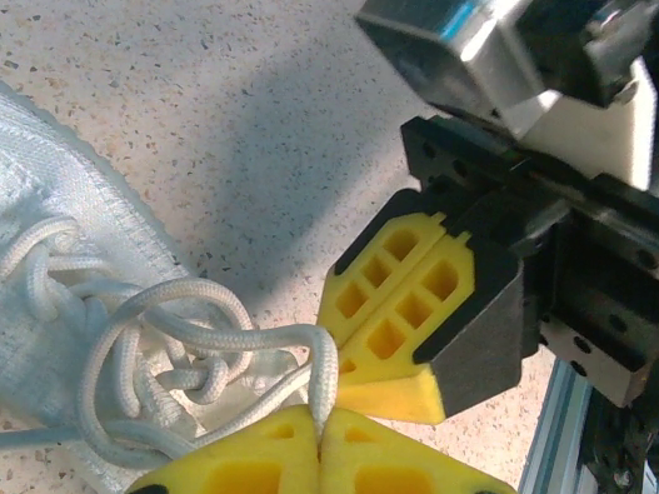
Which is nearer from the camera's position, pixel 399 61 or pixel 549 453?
pixel 399 61

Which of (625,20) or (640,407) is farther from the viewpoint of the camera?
(640,407)

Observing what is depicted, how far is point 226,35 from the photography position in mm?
273

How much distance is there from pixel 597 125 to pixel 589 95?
0.079 feet

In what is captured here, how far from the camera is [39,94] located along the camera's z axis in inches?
7.61

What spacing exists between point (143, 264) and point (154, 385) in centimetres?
5.5

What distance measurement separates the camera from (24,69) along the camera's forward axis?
193mm

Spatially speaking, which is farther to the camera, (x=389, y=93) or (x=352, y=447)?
(x=389, y=93)

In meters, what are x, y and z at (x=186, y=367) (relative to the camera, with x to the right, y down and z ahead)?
(-0.039, 0.033, 0.130)

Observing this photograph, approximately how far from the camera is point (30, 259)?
12.7 cm

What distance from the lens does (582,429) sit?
37.6 centimetres

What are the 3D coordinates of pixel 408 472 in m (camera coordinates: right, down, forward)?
(0.011, 0.033, 0.070)

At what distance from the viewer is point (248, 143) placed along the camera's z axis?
0.256m

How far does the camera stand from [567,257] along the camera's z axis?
14.3 centimetres

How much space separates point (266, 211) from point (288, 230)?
0.049 feet

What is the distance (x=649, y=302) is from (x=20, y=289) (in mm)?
167

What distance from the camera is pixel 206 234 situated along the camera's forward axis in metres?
0.222

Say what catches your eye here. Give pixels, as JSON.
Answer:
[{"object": "laces", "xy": [181, 360]}]
